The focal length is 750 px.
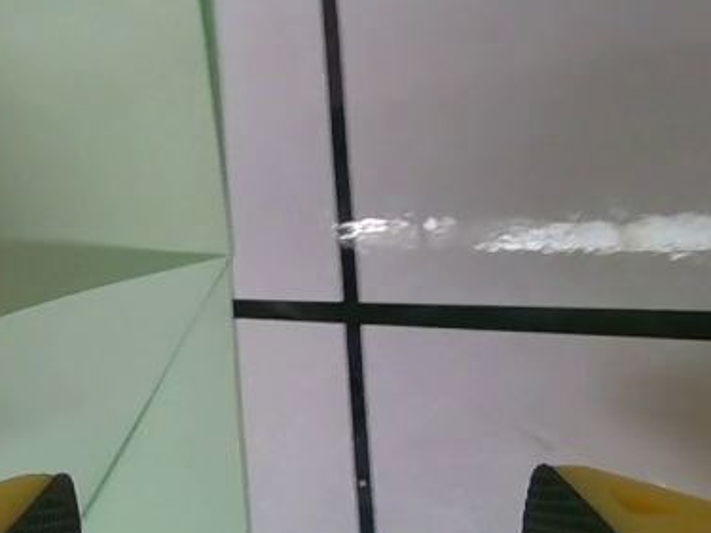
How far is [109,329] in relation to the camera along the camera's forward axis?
0.176 metres

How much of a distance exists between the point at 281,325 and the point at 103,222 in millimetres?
60

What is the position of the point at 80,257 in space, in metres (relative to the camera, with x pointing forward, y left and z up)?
(0.183, 0.069, 0.002)

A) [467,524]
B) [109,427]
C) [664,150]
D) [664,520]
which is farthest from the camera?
[109,427]

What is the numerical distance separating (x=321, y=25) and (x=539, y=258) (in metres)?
0.057

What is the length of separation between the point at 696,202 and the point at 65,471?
16.4 centimetres

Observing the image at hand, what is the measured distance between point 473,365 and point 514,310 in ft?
0.039

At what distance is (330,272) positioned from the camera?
0.138 meters

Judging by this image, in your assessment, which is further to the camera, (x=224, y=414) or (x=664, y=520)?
(x=224, y=414)

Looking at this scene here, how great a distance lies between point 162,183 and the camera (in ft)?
0.534

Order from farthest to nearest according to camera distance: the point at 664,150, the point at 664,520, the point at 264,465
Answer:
1. the point at 264,465
2. the point at 664,150
3. the point at 664,520

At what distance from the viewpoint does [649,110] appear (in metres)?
0.104

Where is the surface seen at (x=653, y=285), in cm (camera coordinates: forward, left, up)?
(10.6, -4.0, -0.2)

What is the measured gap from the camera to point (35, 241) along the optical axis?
195 mm

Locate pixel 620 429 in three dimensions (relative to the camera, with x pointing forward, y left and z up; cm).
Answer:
(11.1, -3.7, -2.3)

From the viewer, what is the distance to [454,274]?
0.124 metres

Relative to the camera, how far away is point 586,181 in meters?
0.110

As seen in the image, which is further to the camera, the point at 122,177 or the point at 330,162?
the point at 122,177

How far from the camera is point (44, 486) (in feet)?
0.272

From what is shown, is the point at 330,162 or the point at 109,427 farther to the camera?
the point at 109,427

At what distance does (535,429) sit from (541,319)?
17mm

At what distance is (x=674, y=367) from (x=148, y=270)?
0.362 feet

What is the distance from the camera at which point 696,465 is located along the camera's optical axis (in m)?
0.106
